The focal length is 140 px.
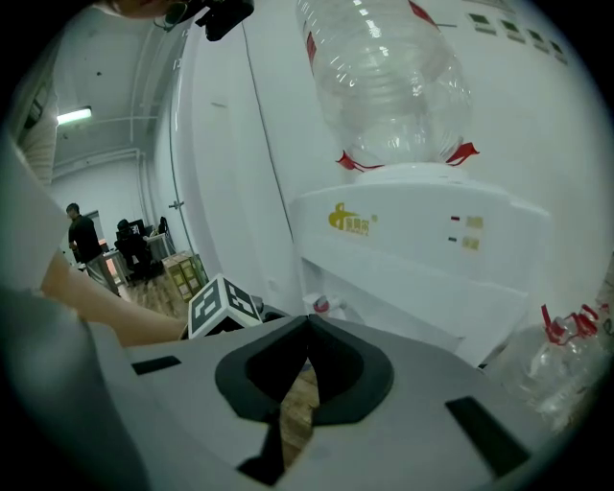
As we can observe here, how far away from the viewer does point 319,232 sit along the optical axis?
185mm

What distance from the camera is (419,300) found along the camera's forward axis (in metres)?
0.09

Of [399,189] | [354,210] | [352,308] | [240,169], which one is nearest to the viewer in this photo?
[399,189]

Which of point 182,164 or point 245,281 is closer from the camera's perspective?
point 182,164

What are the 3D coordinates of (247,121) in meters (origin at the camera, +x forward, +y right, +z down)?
(0.522, -0.280, -0.568)

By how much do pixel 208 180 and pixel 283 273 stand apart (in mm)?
576

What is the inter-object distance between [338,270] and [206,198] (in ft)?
2.20

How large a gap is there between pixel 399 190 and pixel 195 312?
0.24 metres

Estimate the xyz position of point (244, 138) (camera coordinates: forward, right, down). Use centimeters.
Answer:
(56.2, -29.9, -49.8)

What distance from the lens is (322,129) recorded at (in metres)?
0.40

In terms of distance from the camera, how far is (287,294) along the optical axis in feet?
2.55

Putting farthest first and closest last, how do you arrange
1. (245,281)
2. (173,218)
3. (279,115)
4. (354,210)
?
(173,218)
(245,281)
(279,115)
(354,210)

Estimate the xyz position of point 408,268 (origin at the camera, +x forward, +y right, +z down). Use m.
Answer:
(0.096, 0.076, 0.019)

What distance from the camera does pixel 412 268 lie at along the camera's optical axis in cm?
9.3

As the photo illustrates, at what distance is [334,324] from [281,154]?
1.932ft

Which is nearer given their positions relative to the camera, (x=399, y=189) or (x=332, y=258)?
(x=399, y=189)

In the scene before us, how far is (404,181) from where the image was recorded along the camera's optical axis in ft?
0.28

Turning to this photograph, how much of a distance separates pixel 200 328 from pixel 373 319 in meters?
0.22

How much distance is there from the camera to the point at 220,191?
0.60 m

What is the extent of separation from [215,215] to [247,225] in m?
0.17

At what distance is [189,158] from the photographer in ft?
1.55

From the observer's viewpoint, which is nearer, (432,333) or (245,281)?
(432,333)

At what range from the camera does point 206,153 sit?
1.707ft
